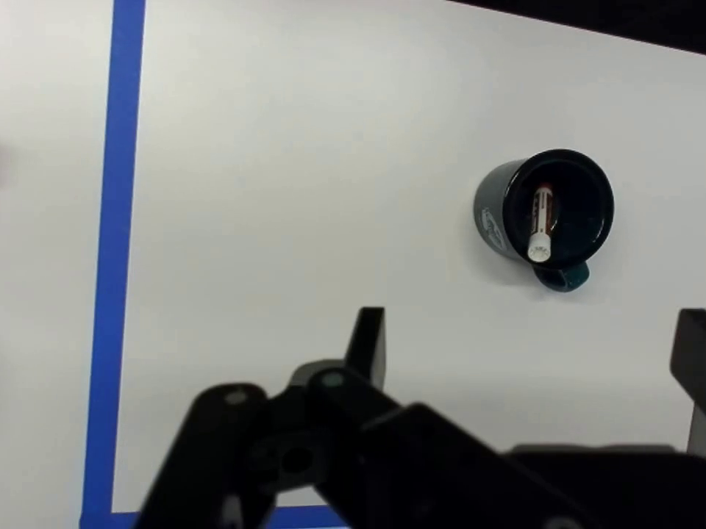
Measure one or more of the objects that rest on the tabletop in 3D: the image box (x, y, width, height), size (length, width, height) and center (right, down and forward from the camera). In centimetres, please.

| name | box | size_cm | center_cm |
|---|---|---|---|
| dark teal mug | [474, 149, 141, 143] | [11.1, 10.8, 9.2] | [16.6, -4.7, 48.7] |

